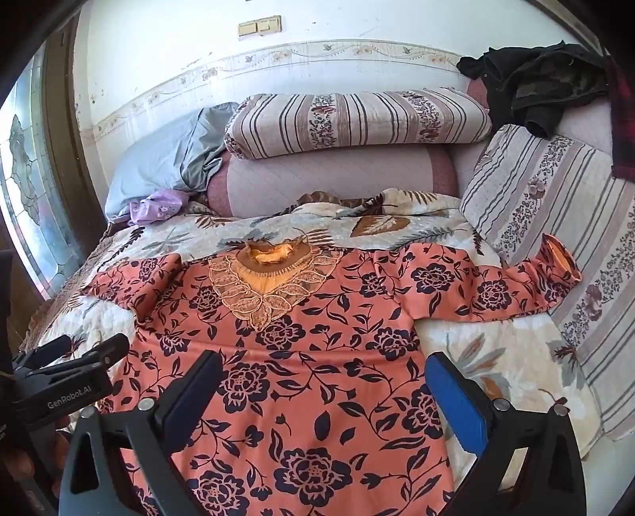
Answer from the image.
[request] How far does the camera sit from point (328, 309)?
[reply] 15.3 inches
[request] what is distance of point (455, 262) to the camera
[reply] 15.6 inches
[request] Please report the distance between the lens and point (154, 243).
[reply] 24.1 inches
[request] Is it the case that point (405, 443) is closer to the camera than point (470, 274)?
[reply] Yep
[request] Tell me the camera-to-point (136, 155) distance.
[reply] 28.2 inches
